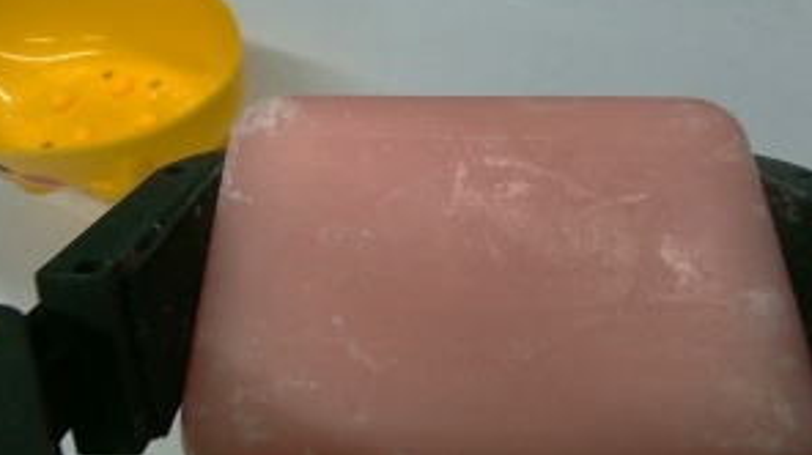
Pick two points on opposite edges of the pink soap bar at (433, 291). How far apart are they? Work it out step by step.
Actual size ≈ 7.3 cm
Opposite edges: (205, 290), (792, 295)
Size in pixels = √((792 − 205)² + (295 − 290)²) = 587 px
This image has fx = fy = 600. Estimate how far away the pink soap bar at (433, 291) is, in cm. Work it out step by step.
Distance = focal length × actual size ÷ size in pixels = 600 × 7.3 ÷ 587 = 7.5 cm
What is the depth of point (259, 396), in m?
0.067
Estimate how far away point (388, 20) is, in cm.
23.7
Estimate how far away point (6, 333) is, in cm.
6.0
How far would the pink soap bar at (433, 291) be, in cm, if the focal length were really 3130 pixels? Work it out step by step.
Distance = focal length × actual size ÷ size in pixels = 3130 × 7.3 ÷ 587 = 38.9 cm
